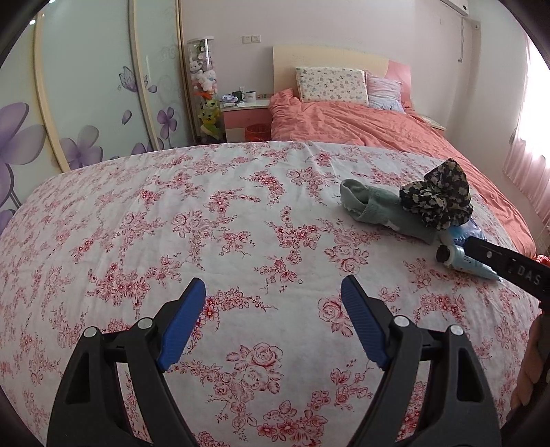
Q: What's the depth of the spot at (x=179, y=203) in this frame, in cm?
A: 23 cm
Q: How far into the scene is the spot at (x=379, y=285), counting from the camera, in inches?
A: 6 in
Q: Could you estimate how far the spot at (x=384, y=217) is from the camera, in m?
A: 0.18 m
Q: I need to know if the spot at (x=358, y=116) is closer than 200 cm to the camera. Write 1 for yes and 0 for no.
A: 1
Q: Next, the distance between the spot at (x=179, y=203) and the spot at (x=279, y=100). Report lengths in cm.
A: 160 cm
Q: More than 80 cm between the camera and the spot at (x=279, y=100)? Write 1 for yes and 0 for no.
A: 1
